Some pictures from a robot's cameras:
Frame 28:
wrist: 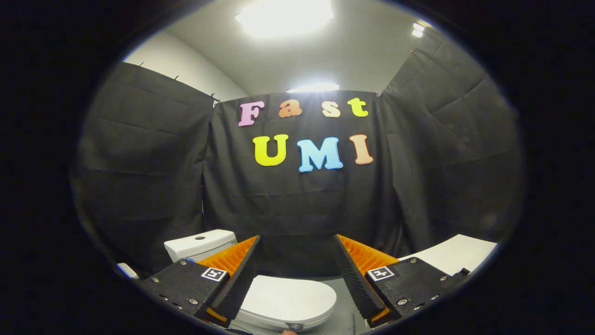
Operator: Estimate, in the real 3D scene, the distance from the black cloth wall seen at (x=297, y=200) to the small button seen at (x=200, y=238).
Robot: 81.8 centimetres
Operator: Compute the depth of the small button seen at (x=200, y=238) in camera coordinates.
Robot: 51.2 centimetres
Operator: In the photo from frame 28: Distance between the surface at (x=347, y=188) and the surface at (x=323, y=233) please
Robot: 46.4 centimetres
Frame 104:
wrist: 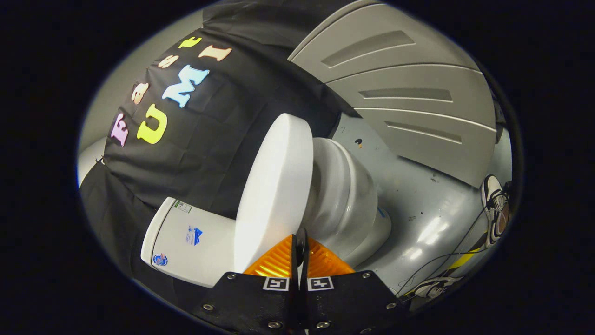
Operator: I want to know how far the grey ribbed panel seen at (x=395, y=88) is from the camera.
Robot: 18.8 centimetres
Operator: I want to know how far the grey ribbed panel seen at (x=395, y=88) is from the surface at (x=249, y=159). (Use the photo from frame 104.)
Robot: 98.8 centimetres
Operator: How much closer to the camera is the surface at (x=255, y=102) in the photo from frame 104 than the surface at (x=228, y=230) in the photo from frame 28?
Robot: 23.6 centimetres
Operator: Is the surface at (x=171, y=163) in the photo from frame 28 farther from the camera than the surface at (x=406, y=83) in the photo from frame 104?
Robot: yep
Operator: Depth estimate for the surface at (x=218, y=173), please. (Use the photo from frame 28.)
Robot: 127.5 centimetres
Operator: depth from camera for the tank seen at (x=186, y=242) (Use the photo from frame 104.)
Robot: 29.7 centimetres
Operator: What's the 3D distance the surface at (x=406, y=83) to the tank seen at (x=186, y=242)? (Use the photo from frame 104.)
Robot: 64.4 centimetres
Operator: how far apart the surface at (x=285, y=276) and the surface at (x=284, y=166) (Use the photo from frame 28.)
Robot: 113.7 centimetres
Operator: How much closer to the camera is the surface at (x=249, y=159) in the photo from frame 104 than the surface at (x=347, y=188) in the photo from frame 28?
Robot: 20.1 centimetres
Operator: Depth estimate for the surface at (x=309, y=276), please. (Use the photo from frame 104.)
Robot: 7.5 centimetres
